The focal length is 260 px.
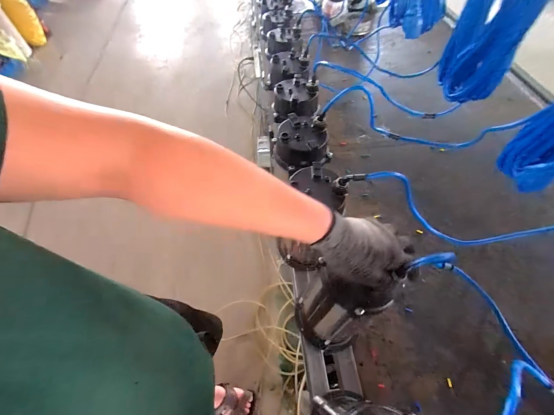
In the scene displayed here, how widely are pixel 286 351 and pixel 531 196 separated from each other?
43.50 inches

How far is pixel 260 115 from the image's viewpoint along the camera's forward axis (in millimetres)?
2120

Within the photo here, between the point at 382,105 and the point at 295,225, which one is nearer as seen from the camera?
the point at 295,225

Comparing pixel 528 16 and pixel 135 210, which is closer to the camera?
pixel 528 16

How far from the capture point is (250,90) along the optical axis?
2.180 meters

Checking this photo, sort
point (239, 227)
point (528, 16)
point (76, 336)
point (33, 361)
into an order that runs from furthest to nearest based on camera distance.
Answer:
point (528, 16)
point (239, 227)
point (76, 336)
point (33, 361)

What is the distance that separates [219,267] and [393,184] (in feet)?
2.775

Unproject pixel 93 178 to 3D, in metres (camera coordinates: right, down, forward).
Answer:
(-0.172, -0.027, 0.242)

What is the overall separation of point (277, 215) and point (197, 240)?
97.2 centimetres

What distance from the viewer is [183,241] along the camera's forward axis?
1.191m

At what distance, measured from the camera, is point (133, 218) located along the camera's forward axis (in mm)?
1125

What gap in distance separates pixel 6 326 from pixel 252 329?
3.842 ft

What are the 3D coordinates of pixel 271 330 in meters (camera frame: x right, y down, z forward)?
(-0.025, 0.591, 1.242)

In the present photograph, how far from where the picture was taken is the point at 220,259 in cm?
122.9

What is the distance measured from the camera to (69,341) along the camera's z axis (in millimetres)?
206

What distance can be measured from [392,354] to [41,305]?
0.606m

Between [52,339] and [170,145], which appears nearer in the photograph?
[52,339]

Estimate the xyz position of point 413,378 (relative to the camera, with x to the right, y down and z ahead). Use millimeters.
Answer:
(277, 348, 528)

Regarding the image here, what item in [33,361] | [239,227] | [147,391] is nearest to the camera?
[33,361]

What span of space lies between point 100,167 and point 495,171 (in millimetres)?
1005

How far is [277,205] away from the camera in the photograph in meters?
0.317

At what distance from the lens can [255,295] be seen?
1221 mm

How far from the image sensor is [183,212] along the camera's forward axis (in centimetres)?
30.0
